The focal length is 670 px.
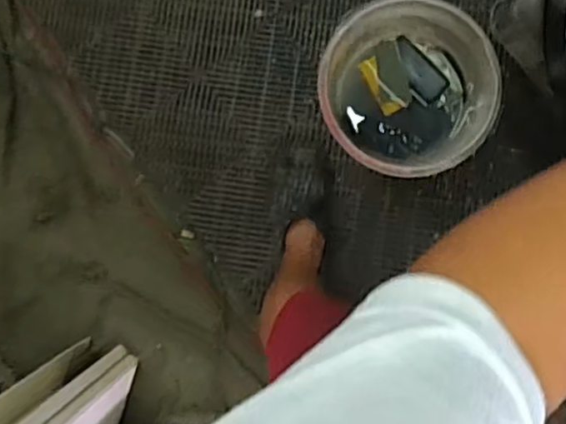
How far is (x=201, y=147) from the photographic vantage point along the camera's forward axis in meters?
1.440

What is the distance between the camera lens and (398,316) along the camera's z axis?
0.281 meters

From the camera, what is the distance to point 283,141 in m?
1.399

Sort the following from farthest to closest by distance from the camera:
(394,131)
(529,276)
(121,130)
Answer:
(121,130)
(394,131)
(529,276)

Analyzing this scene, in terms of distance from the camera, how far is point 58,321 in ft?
4.818

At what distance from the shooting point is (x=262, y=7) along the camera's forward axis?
139.4 cm

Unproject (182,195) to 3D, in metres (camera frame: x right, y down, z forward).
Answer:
(-0.207, -0.042, 1.462)

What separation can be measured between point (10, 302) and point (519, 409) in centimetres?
141.9

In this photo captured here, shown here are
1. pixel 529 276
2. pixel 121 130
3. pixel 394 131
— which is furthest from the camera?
pixel 121 130

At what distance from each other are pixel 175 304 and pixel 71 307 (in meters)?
0.206

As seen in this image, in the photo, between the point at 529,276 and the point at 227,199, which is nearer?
the point at 529,276

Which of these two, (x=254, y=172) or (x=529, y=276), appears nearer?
(x=529, y=276)

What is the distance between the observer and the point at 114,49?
142.9 centimetres

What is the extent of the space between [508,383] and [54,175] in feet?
4.340

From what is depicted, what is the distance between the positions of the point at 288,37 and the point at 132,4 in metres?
0.340

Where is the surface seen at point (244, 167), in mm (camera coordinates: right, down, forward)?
(-77, -98, 1415)

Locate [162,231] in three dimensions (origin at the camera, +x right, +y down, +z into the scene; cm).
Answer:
(-25.1, 3.2, 148.3)

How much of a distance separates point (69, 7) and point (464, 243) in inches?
52.18

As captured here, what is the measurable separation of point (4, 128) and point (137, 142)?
0.916ft

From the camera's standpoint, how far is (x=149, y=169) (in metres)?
1.445

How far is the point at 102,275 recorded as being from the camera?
1482mm

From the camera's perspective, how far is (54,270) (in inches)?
56.75

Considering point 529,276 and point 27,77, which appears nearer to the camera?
point 529,276
